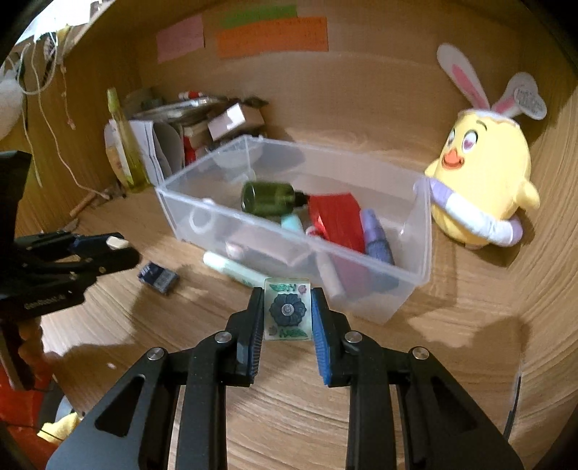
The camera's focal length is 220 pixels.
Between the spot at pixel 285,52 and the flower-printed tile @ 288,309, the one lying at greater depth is the spot at pixel 285,52.
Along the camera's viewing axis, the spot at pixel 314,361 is fifteen centimetres out.
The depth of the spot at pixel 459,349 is fourteen centimetres.
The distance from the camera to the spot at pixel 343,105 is thirty centimetres.
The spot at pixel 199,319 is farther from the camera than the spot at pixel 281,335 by seven centimetres.
